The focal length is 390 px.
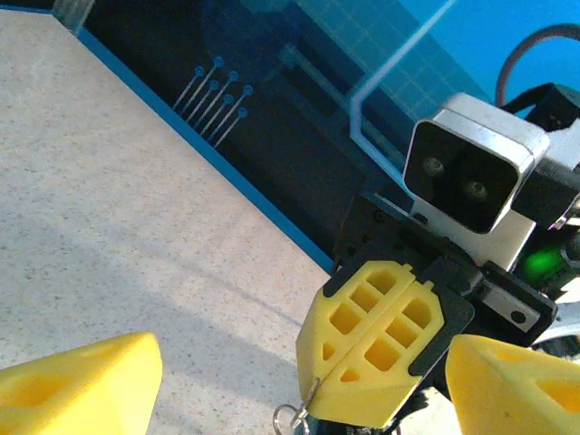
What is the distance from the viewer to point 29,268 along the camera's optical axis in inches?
14.56

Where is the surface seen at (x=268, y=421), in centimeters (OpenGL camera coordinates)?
(-2.4, -22.8, -43.5)

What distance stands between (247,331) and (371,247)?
36.9 cm

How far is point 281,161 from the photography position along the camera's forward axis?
74.5cm

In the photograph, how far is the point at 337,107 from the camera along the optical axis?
68.0 cm

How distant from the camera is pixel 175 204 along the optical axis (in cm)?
57.0

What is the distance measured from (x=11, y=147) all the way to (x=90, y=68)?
0.27 metres

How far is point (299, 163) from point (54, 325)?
1.614ft

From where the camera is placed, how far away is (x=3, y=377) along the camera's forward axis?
6.9 centimetres

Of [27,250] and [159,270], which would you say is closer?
[27,250]

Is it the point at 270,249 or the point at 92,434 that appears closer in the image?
the point at 92,434

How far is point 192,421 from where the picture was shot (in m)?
0.38

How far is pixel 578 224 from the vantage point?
9.12 inches

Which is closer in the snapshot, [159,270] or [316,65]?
[159,270]

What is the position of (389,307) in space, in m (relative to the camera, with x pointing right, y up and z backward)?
(0.039, -0.035, -0.152)

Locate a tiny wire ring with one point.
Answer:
(290,426)

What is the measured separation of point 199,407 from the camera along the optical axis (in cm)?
39.3

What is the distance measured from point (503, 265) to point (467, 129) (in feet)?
0.25
